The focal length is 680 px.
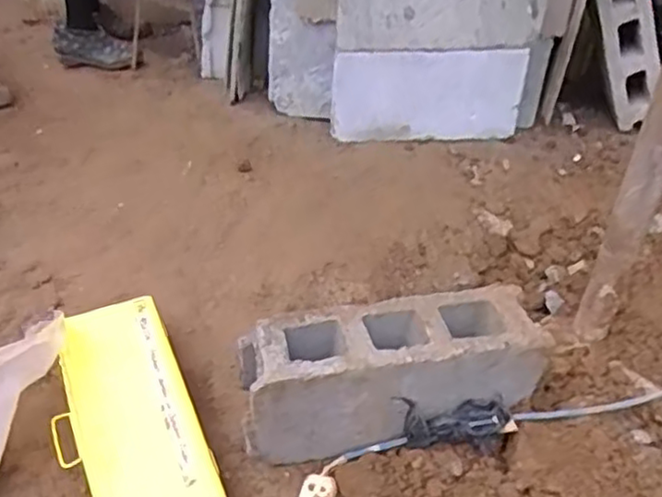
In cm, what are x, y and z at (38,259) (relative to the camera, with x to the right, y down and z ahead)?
(-54.5, 1.9, 122.0)

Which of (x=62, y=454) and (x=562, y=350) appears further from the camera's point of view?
(x=562, y=350)

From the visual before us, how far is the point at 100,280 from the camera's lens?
1183 millimetres

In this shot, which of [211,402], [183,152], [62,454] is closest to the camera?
[62,454]

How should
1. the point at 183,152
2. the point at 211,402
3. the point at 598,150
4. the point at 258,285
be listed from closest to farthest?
1. the point at 211,402
2. the point at 258,285
3. the point at 183,152
4. the point at 598,150

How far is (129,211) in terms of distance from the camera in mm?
1341

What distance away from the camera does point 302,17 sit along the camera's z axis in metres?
1.643

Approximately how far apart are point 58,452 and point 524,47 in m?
1.186

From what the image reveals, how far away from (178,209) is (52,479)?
60.9cm

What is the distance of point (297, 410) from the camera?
87.5 centimetres

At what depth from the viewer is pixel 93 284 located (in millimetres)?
1185

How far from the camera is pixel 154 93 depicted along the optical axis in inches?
76.46

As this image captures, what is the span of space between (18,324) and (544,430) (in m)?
0.845

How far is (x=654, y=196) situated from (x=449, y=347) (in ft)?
1.041

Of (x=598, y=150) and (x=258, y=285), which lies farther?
(x=598, y=150)

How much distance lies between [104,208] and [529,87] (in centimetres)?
97.2

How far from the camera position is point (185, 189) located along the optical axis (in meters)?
1.418

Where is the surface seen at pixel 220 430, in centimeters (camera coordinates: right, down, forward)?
(-16.7, 27.2, 99.3)

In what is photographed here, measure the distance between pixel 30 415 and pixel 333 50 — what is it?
1.052m

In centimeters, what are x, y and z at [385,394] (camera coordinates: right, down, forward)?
(6.9, 19.3, 89.8)

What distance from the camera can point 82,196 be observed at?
1.384m

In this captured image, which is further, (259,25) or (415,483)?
(259,25)

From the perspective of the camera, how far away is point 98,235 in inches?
49.60
